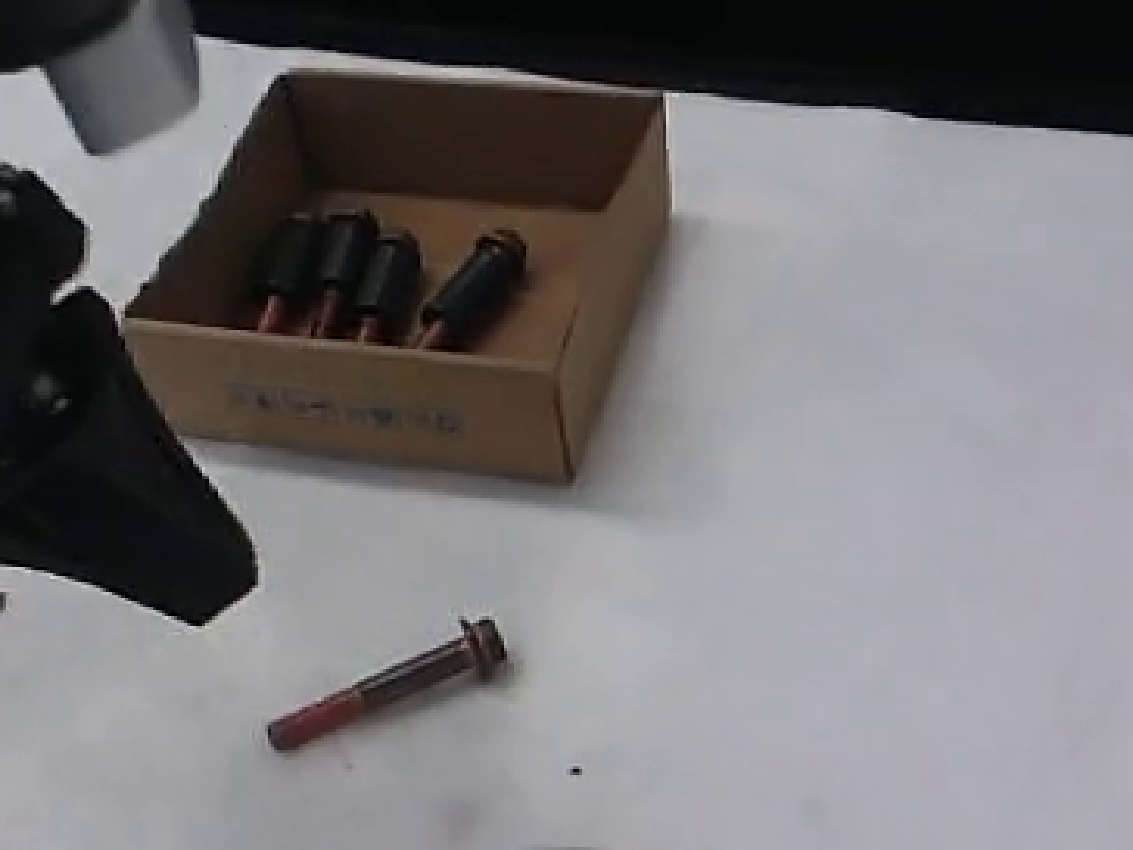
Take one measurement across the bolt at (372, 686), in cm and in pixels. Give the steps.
True size ≈ 7.3 cm
Endpoints: (267, 726), (504, 638)
Size in pixels = √((504 − 267)² + (726 − 638)²) = 253 px
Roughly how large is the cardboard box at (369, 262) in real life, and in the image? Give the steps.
True size ≈ 16.1 cm
Endpoints: (180, 241), (638, 292)
Size in pixels = √((638 − 180)² + (292 − 241)²) = 461 px
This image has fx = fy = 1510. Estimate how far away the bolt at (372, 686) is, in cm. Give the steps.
Distance = focal length × true size / size in pixels = 1510 × 7.3 / 253 = 43.6 cm
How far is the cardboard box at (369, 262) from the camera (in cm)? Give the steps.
Distance = focal length × true size / size in pixels = 1510 × 16.1 / 461 = 52.7 cm
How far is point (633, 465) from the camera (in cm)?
49.0
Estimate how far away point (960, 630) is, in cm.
44.2
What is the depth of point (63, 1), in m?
0.275
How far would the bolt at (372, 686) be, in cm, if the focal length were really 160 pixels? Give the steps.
Distance = focal length × true size / size in pixels = 160 × 7.3 / 253 = 4.6 cm
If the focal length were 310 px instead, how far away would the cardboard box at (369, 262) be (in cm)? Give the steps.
Distance = focal length × true size / size in pixels = 310 × 16.1 / 461 = 10.8 cm
